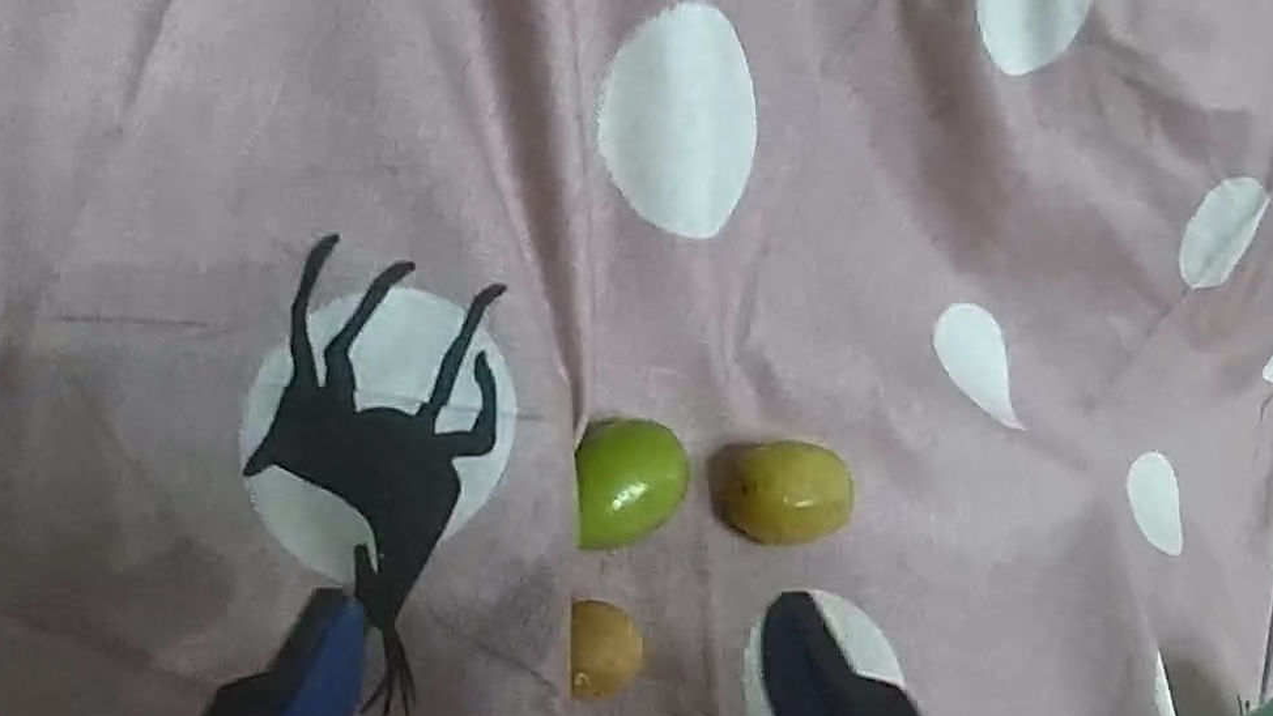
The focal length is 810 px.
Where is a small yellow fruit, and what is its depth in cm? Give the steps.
Location: (604, 648)
Endpoints: (607, 602), (607, 698)
Size in pixels = 698 − 602 = 96 px
Real size ≈ 2.5 cm
Depth = focal length × real size / size in pixels = 810 × 2.5 / 96 = 21.1 cm
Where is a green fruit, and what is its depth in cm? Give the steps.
Location: (629, 482)
Endpoints: (631, 418), (635, 542)
Size in pixels = √((635 − 631)² + (542 − 418)²) = 124 px
Real size ≈ 3.5 cm
Depth = focal length × real size / size in pixels = 810 × 3.5 / 124 = 22.9 cm
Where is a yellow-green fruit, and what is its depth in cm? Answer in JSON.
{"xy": [780, 493], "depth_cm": 24.2}
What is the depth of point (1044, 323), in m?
0.351
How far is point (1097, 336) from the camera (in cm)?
35.9
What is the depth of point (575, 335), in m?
0.225
